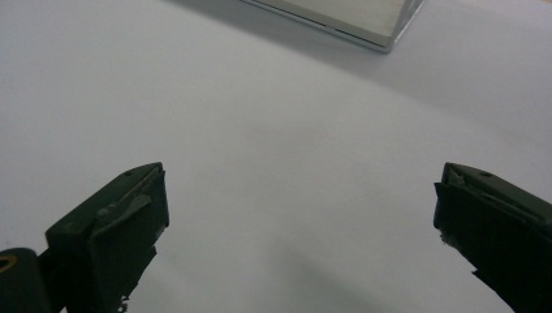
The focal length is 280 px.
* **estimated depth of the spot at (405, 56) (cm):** 25.1
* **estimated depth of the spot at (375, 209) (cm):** 16.5
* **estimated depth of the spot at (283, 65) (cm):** 24.1
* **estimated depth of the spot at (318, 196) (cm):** 16.9
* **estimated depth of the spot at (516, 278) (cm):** 6.6
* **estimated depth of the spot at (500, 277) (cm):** 7.0
